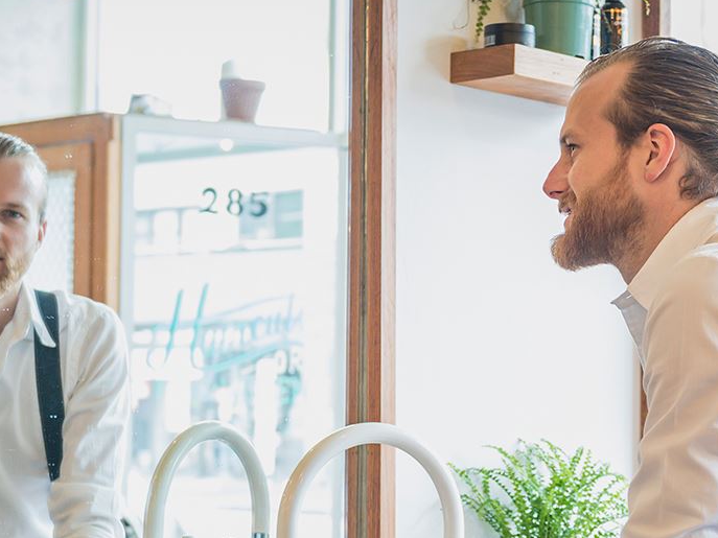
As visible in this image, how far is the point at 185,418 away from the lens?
229 centimetres

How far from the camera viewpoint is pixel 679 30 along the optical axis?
3032mm

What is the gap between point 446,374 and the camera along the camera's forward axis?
261cm

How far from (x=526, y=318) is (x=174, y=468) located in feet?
2.47

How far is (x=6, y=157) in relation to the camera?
208 cm

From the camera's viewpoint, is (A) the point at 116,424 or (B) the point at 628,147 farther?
(A) the point at 116,424

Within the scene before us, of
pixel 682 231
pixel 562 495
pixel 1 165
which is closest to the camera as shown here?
pixel 682 231

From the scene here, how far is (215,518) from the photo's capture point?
2322 millimetres

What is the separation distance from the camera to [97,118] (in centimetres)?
219

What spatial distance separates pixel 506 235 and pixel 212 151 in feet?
1.91

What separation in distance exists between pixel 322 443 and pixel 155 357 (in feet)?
0.84

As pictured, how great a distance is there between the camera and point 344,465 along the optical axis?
247 centimetres

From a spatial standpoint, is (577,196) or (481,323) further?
(481,323)

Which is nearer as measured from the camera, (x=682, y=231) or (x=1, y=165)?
(x=682, y=231)

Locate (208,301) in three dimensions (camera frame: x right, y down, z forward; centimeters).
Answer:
(-20, 5, 234)

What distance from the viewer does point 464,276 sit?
104 inches

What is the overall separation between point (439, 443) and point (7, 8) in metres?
0.94

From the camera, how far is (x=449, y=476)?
228 centimetres

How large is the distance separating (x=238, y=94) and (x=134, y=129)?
0.21 metres

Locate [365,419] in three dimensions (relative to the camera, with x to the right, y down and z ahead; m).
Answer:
(0.01, 0.22, 2.45)

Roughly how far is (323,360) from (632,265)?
0.71 metres

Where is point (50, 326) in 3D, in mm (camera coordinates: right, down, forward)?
(-382, 73, 2145)

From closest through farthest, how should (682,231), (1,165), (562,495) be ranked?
1. (682,231)
2. (1,165)
3. (562,495)
